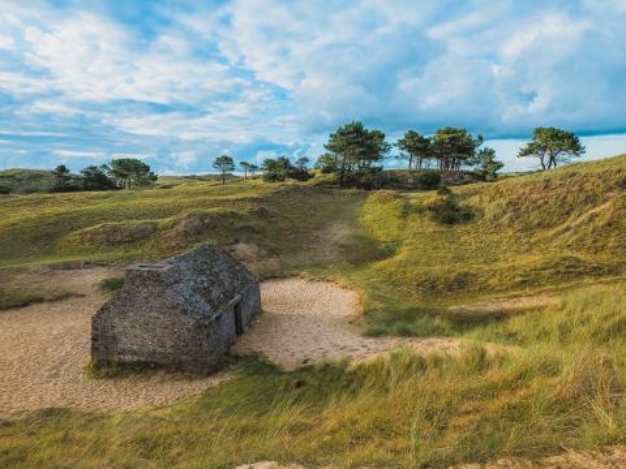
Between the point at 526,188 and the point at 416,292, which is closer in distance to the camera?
the point at 416,292

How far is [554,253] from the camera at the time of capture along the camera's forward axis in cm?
3360

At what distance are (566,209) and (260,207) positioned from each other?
104 ft

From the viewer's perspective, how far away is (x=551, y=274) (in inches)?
1133

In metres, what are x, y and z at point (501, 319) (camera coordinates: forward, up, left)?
(21.84, -4.33, -9.53)

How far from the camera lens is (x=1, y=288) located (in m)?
27.6

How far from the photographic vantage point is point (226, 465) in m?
6.57

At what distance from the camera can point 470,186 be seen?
5585cm

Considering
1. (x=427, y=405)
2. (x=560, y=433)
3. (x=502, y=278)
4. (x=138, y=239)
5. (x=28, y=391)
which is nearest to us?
(x=560, y=433)

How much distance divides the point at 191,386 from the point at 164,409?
2.59m

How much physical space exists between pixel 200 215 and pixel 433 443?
1520 inches

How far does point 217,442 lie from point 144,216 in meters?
43.0

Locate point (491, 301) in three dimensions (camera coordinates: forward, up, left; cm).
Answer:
(2565, -400, -1058)

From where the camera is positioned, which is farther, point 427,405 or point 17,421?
point 17,421

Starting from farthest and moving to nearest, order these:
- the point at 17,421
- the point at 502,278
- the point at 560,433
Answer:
the point at 502,278 → the point at 17,421 → the point at 560,433

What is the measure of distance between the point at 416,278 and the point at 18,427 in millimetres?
24753

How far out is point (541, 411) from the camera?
262 inches

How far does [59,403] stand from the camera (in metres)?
16.0

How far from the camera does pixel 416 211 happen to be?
49921 mm

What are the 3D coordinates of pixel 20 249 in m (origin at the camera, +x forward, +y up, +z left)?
(36.88, -1.33, 25.87)

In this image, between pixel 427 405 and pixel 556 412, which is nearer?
pixel 556 412

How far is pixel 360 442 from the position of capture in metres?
7.33

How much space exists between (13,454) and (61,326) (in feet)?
50.0
